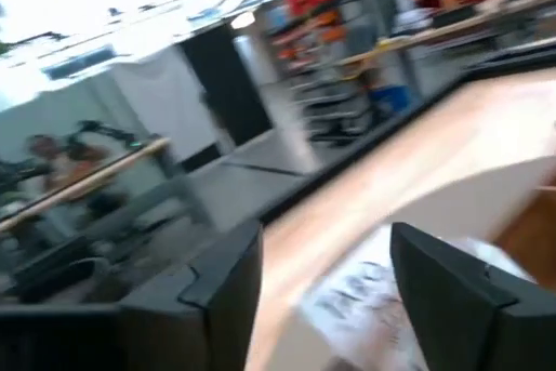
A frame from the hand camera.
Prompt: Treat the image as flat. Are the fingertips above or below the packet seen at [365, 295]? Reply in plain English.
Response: The fingertips appear above the packet seen at [365, 295] in the image.

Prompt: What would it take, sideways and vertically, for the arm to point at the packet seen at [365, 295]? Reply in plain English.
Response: In the plane normal to the approach direction, the tool must move to align with the packet seen at [365, 295] by 17 mm right and 36 mm down.

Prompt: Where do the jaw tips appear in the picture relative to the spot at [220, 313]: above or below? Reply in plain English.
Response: The jaw tips appear above the spot at [220, 313] in the picture.

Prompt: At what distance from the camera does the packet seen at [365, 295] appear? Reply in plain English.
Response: From where the picture was taken, the packet seen at [365, 295] is about 139 mm away.

